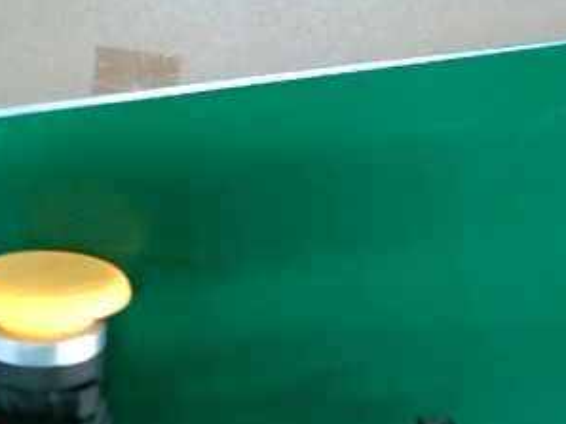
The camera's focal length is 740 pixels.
Nearer to camera: point (382, 289), or point (187, 18)?
Point (382, 289)

Nearer to camera: point (126, 390), or point (35, 44)?
Point (126, 390)

What distance separates point (97, 202) from the camera, in cm?
Approx. 18.4 cm

How far into the scene is point (559, 318), counting from the camera, in cm?
Approx. 19.8 cm

How far is point (97, 202) located from point (559, 318), in cm?
Approx. 12.4 cm

